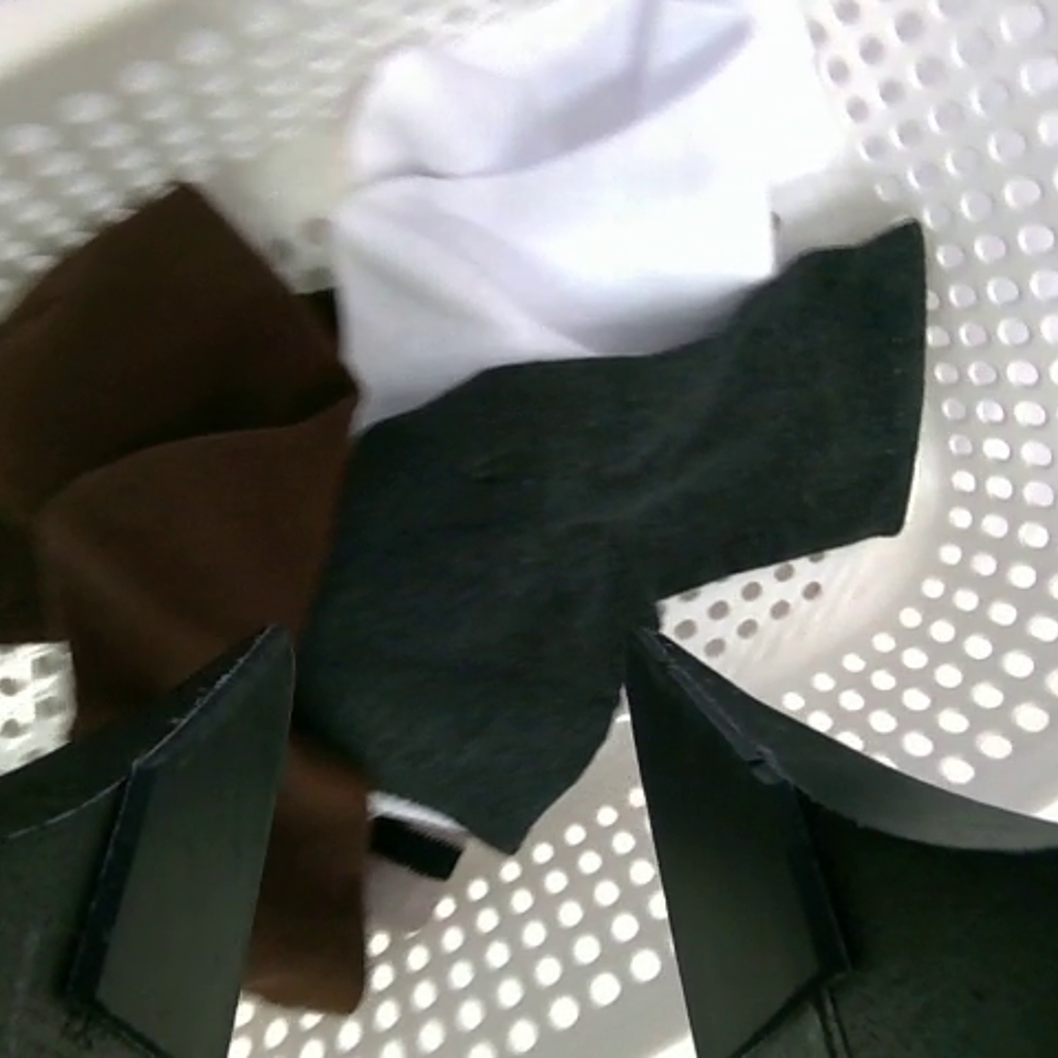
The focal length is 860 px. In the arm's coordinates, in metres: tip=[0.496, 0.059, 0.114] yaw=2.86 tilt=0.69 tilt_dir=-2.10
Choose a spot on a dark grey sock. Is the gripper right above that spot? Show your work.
Dark grey sock: at (523, 516)
Spot straight below the gripper: (414, 563)
Gap right in the image ≈ 0.027 m
Gap up in the image ≈ 0.012 m
Image right, in the arm's axes = (cos(yaw), sin(yaw)) = (cos(2.86), sin(2.86)) = (-0.961, 0.278)
Image up, in the arm's axes = (-sin(yaw), cos(yaw)) = (-0.278, -0.961)
Move = gap right × image right + gap up × image up = 0.027 × (-0.961, 0.278) + 0.012 × (-0.278, -0.961) = (-0.029, -0.004) m
Goal = tip + move = (0.496, 0.059) + (-0.029, -0.004) = (0.467, 0.055) m
Distance to move = √((-0.029)² + (-0.004)²) = 0.029 m
Lined up (within 0.02 m)? 0.029 ≥ 0.02, so no
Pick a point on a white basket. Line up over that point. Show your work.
White basket: at (988, 651)
Spot straight below the gripper: (414, 563)
Gap right in the image ≈ 0.157 m
Gap up in the image ≈ -0.028 m
Image right, in the arm's axes = (cos(yaw), sin(yaw)) = (cos(2.86), sin(2.86)) = (-0.961, 0.278)
Image up, in the arm's axes = (-sin(yaw), cos(yaw)) = (-0.278, -0.961)
Move = gap right × image right + gap up × image up = 0.157 × (-0.961, 0.278) + (-0.028) × (-0.278, -0.961) = (-0.143, 0.071) m
Goal = tip + move = (0.496, 0.059) + (-0.143, 0.071) = (0.353, 0.130) m
Distance to move = √((-0.143)² + 0.071²) = 0.160 m
Lined up before the move (within 0.02 m)? 0.160 ≥ 0.02, so no
